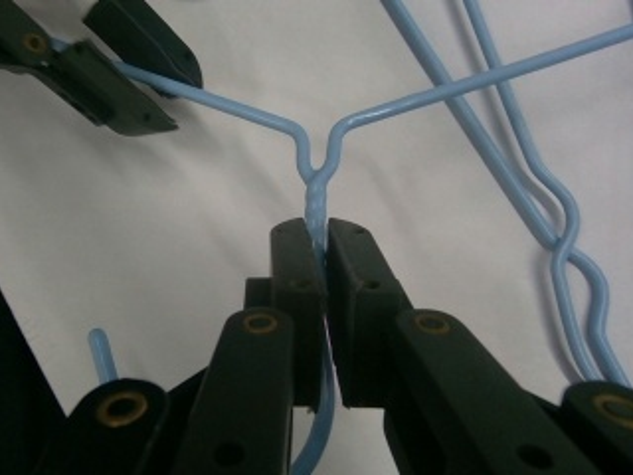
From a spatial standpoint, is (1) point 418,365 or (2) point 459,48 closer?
(1) point 418,365

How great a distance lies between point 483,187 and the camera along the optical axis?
167mm

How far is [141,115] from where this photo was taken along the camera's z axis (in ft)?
0.443

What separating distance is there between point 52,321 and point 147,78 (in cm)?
10.1

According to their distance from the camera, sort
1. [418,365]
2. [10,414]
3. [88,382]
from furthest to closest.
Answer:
1. [10,414]
2. [88,382]
3. [418,365]

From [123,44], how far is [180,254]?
76mm

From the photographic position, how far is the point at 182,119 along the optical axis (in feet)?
0.563

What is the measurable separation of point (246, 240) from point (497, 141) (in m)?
0.103

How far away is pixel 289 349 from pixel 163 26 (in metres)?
0.122

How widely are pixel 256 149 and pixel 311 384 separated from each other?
4.50 inches

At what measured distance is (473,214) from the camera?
0.166m

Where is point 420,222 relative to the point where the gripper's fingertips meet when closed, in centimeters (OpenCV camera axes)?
(4.0, -1.2, 5.3)

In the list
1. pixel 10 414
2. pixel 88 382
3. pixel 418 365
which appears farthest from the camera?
pixel 10 414

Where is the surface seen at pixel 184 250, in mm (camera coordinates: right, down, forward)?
(-52, 5, 164)

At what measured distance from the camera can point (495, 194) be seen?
16.7cm

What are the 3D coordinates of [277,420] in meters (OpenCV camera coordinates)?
(-0.005, 0.022, 0.051)

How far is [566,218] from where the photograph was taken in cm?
16.5

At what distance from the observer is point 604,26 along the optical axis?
0.176 m

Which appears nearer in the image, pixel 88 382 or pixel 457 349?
pixel 457 349

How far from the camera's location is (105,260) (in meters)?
0.164

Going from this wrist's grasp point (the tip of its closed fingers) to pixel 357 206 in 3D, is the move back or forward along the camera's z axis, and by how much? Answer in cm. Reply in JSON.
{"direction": "forward", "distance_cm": 5.4}

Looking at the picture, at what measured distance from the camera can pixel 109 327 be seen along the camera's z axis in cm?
16.0

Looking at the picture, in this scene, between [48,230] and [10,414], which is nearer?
[48,230]

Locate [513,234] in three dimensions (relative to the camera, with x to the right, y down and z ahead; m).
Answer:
(0.071, -0.001, 0.165)

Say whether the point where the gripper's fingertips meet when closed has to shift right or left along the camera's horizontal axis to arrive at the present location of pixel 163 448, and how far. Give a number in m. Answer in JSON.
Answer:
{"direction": "left", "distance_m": 0.017}

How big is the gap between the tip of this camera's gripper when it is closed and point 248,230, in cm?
5.9

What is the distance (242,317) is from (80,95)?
103 mm
